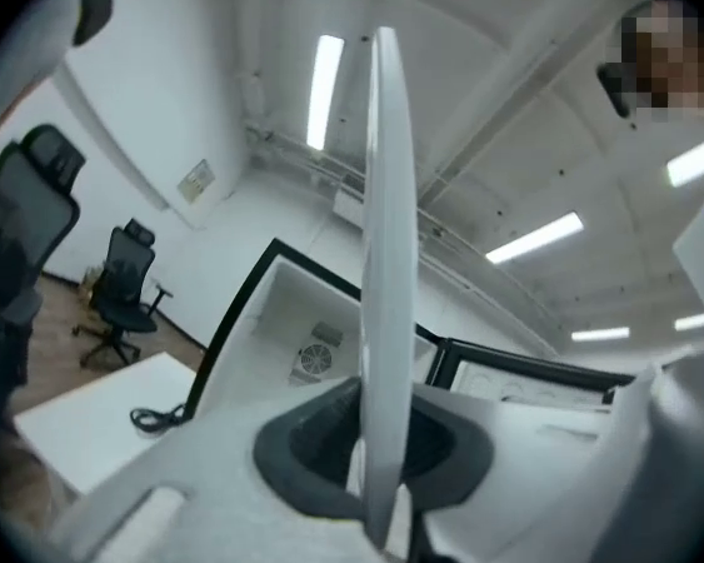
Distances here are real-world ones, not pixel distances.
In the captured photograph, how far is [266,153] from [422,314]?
3.84 metres

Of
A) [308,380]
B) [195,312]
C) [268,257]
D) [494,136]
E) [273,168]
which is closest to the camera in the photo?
[268,257]

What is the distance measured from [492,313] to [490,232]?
1740mm

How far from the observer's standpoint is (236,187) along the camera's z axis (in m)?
2.92

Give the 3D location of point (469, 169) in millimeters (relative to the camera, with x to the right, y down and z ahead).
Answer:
(1472, -1428, 1957)

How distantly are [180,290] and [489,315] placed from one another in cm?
561.8

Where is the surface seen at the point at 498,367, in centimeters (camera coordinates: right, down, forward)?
(26.8, 15.6, 27.4)

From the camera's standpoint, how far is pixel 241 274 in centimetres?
263.9

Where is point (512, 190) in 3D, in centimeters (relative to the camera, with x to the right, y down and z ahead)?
(203.7, -118.2, 184.7)

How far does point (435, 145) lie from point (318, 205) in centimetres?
204.1

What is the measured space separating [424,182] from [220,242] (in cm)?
319.4

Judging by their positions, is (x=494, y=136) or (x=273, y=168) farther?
(x=273, y=168)

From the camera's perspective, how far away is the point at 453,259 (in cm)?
304.7

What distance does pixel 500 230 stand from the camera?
2434mm

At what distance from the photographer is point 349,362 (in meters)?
0.52

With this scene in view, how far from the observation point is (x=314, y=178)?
3.05m

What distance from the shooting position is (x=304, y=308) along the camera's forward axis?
0.51 m

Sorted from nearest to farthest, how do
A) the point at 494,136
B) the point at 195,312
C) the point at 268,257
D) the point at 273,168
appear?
the point at 268,257 < the point at 494,136 < the point at 195,312 < the point at 273,168

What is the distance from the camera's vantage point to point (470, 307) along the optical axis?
10.731ft

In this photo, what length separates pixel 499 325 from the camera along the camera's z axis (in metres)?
3.33

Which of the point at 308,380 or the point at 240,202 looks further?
the point at 240,202

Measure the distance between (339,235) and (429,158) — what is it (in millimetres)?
1758
